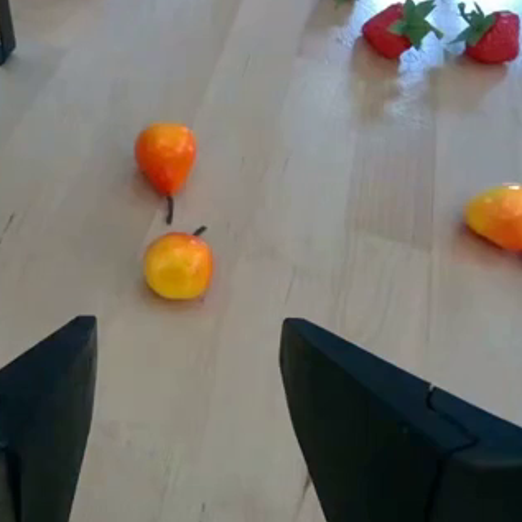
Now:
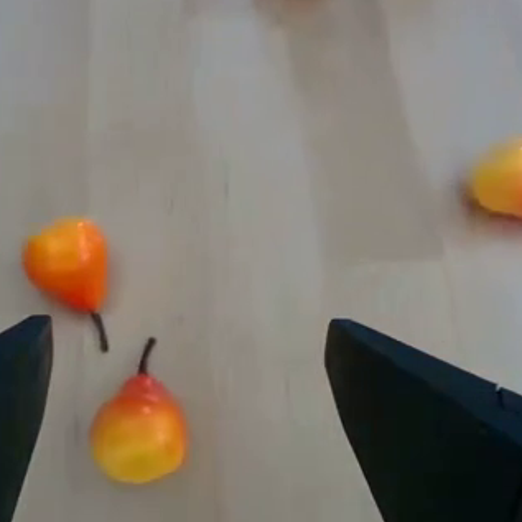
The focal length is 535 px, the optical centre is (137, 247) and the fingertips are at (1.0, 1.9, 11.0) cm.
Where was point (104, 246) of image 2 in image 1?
[194, 153]
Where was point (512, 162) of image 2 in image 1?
[498, 195]
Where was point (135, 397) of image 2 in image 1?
[185, 236]
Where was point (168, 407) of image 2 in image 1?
[205, 250]
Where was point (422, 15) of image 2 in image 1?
[468, 107]
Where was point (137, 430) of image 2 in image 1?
[179, 251]
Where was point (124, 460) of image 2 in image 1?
[163, 267]
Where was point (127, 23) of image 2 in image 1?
[254, 46]
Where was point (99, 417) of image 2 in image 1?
[154, 242]
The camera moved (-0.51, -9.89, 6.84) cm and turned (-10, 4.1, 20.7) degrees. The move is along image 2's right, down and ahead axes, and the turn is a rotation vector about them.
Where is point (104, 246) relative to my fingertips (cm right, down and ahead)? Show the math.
In image 1: (194, 153)
Lens distortion: small
Without the rotation = (194, 153) rotated by (10, -4.1, -20.7) degrees = (102, 47)
Shift in y = 47 - 246 = -199 px
Pixels from centre = 47 - 247 = -200 px
Depth = (focal length * move down - pixels from centre * move ahead) / shift = (535 * (-9.89) - (-200) * 6.84) / (-199) = (-5291.15 - (-1368)) / (-199) = -3923.15 / (-199) = 19.7 cm
Right of the camera = (x - centre x) * depth / focal length = (104 - 137) * 19.7 / 535 = -1.2 cm
Down from the camera = (y - centre y) * depth / focal length = (246 - 247) * 19.7 / 535 = 0.0 cm
Offset = (right, down, depth) - fingertips = (-1.2, 0.0, 19.7) - (1.0, 1.9, 11.0) = (-2.2, -1.9, 8.7) cm
Between the fingers? no
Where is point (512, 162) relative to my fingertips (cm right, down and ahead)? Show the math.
In image 1: (498, 195)
Lens distortion: small
Without the rotation = (498, 195) rotated by (10, -4.1, -20.7) degrees = (405, -16)
Shift in y = -16 - 162 = -178 px
Pixels from centre = -16 - 247 = -263 px
Depth = (focal length * move down - pixels from centre * move ahead) / shift = (535 * (-9.89) - (-263) * 6.84) / (-178) = (-5291.15 - (-1798.92)) / (-178) = -3492.23 / (-178) = 19.6 cm
Right of the camera ~ 13.9 cm
Down from the camera ~ -3.2 cm
Offset = (right, down, depth) - fingertips = (13.9, -3.2, 19.6) - (1.0, 1.9, 11.0) = (12.9, -5.1, 8.6) cm
Between the fingers? no
